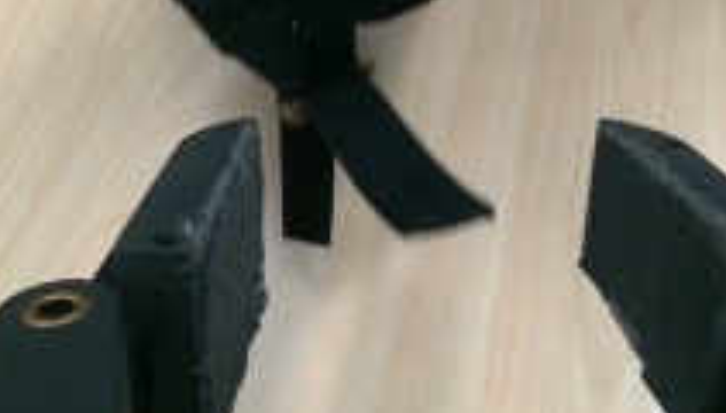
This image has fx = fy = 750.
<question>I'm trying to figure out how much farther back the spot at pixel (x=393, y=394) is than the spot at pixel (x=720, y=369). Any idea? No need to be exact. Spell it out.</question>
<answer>one hundred seventy millimetres</answer>
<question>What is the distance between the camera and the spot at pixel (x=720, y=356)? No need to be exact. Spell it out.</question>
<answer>seventy-six millimetres</answer>
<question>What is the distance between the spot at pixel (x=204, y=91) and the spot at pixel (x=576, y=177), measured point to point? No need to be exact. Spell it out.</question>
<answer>one hundred fifty-six millimetres</answer>
